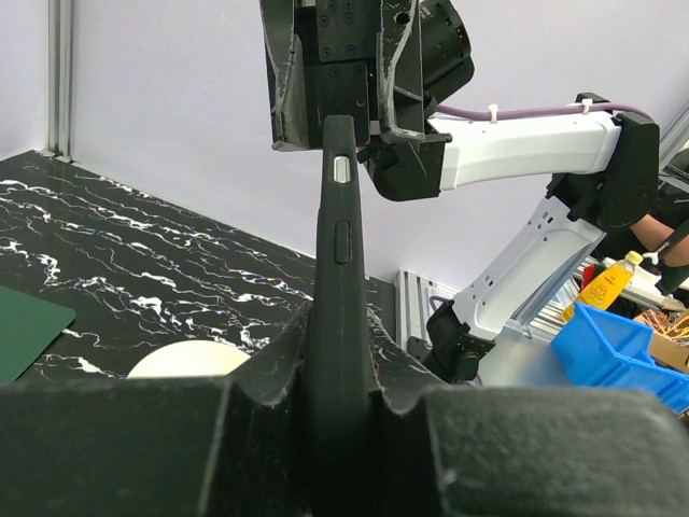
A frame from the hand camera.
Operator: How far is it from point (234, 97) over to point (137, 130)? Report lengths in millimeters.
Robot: 209 millimeters
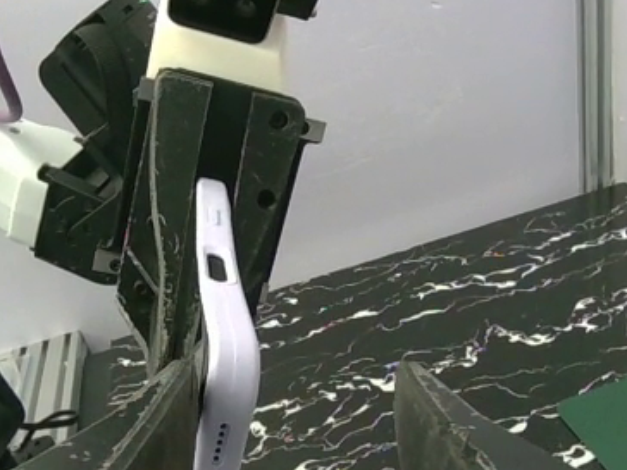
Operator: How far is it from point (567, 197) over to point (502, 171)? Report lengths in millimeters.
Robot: 113 millimeters
